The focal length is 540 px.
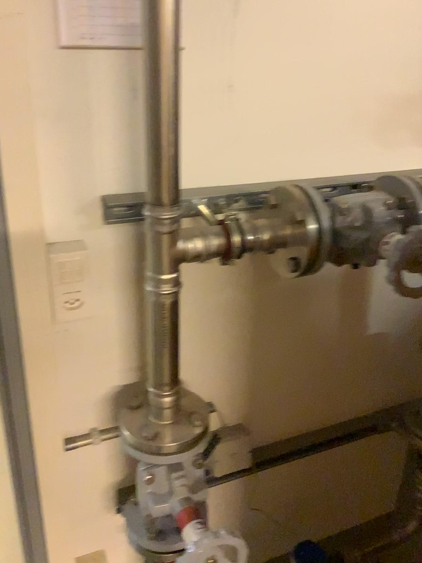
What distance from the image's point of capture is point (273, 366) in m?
1.33

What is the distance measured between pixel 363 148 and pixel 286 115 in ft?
0.70

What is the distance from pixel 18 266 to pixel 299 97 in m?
0.62

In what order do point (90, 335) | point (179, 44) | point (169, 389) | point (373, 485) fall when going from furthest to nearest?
point (373, 485)
point (90, 335)
point (169, 389)
point (179, 44)

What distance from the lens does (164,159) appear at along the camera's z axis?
785 mm

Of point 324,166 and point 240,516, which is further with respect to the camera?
point 240,516

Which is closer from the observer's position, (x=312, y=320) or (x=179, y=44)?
(x=179, y=44)

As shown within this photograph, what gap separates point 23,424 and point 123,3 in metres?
0.79

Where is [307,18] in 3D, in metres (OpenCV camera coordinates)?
(0.18, -0.49, 1.00)

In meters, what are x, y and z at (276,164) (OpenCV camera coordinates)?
(0.13, -0.24, 1.10)

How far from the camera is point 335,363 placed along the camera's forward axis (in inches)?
55.7

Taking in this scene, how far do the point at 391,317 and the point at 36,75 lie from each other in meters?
1.04

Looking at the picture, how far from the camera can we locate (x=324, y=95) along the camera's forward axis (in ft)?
3.55

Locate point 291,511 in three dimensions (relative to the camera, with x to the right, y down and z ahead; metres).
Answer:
(0.23, 0.66, 1.59)

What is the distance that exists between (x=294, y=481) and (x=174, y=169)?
1083 mm

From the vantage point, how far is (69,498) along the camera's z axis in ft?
3.97

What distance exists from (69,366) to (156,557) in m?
0.40

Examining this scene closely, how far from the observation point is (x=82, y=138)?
3.05 feet

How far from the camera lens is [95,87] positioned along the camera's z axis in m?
0.90

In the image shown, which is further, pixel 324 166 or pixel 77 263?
pixel 324 166

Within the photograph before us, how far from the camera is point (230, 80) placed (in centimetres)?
99

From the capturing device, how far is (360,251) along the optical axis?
3.08ft

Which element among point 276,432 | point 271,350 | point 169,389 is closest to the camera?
point 169,389
